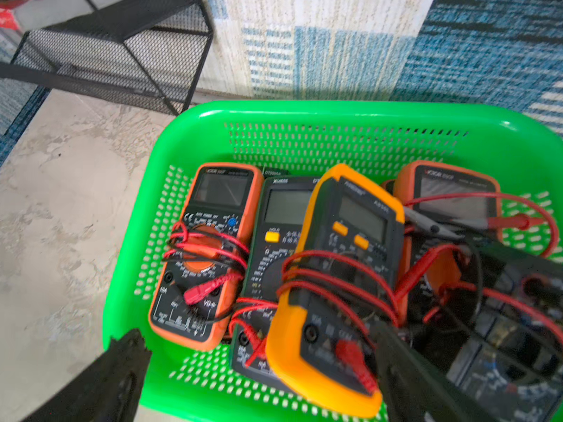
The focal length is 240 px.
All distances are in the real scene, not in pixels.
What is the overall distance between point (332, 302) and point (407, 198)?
0.425ft

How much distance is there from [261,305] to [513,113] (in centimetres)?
26.9

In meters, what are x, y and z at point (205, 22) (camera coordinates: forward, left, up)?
(0.287, 0.096, 0.221)

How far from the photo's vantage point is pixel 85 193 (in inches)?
13.60

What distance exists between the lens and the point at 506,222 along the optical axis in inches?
8.19

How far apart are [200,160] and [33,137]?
37.1 cm

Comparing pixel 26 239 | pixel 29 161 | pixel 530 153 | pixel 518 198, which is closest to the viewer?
pixel 518 198

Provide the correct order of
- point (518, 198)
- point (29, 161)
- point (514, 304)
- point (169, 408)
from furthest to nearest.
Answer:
1. point (29, 161)
2. point (518, 198)
3. point (169, 408)
4. point (514, 304)

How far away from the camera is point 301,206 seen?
227 millimetres

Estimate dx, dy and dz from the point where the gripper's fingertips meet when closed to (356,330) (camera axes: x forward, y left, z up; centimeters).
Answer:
(4.3, -5.0, -1.3)

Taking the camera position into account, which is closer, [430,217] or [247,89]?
[430,217]

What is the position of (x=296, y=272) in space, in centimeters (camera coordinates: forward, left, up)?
(14.2, -0.8, -3.4)

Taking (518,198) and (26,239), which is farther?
(26,239)

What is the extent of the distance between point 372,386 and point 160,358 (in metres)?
0.174

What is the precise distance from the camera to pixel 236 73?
1.169ft

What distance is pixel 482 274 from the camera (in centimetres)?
14.5

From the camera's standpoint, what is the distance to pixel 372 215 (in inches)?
7.21

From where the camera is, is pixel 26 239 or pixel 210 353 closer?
pixel 210 353

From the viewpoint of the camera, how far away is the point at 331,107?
243 millimetres

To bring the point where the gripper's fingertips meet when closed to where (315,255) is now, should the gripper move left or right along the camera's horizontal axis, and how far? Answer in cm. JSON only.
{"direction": "right", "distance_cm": 2.9}

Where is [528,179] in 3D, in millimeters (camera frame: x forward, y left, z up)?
(233, -217, 26)

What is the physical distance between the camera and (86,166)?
14.18 inches

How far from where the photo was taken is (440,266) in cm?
19.2

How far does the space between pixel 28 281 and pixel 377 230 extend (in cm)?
45.7

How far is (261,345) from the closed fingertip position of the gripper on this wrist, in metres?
0.089

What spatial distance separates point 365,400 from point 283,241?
11.7cm

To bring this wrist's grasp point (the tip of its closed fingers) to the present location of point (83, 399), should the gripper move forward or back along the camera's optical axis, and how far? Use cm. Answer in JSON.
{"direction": "back", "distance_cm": 3.5}
